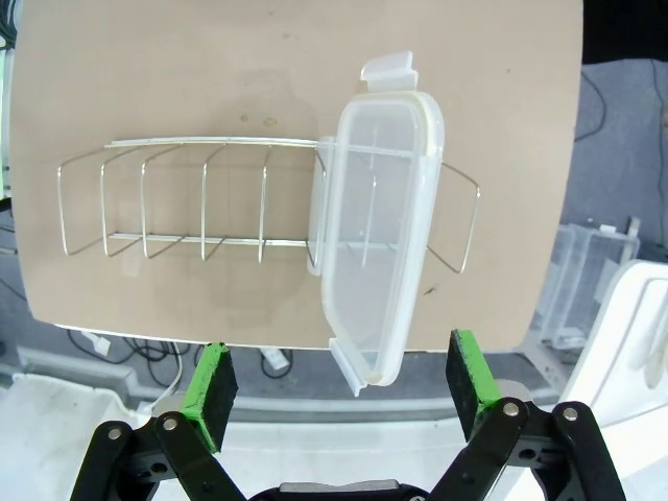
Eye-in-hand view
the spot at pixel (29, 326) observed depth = 127.1cm
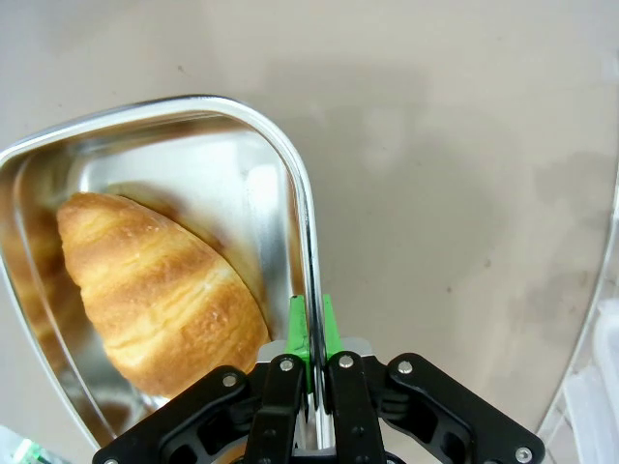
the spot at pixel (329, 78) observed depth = 15.8cm
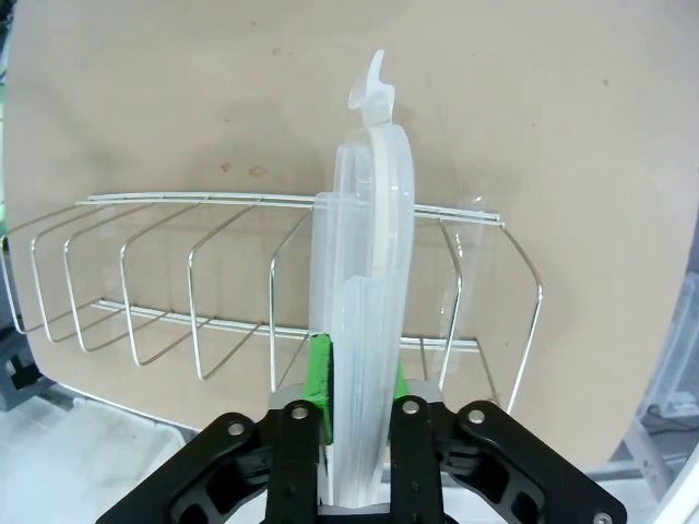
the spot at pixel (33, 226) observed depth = 28.4cm
